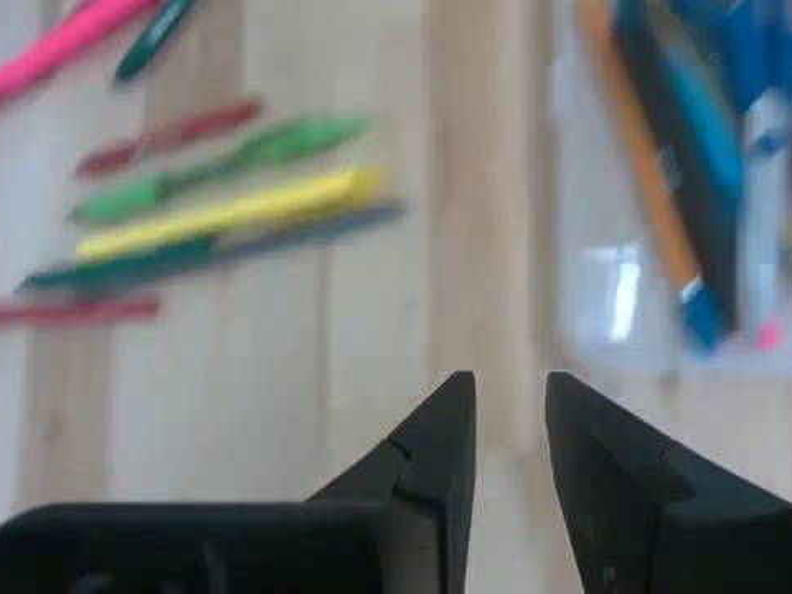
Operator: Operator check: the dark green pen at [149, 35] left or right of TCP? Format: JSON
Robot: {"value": "left"}
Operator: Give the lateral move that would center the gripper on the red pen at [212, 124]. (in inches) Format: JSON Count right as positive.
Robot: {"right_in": -5.0}
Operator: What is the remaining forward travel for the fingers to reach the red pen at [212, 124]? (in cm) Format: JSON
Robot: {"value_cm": 16.4}
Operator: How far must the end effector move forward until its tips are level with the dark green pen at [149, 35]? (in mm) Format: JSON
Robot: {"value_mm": 179}
